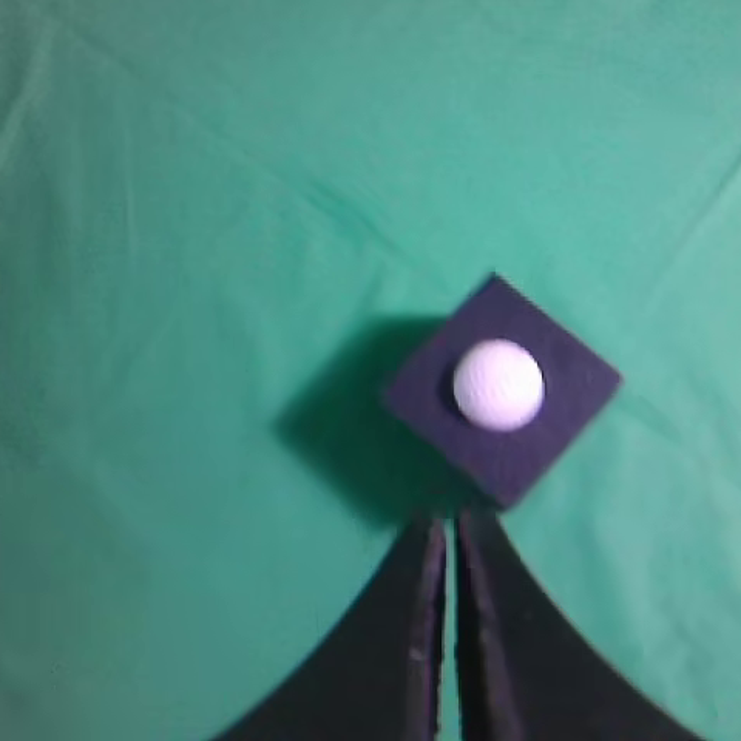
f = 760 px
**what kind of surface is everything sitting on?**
it's all on a slightly wrinkled green cloth.

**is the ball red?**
no, it's white

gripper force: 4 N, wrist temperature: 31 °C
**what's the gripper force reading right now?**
4 N

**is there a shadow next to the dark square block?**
yes, there's a shadow to the left of the block.

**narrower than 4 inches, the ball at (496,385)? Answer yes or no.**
Yes

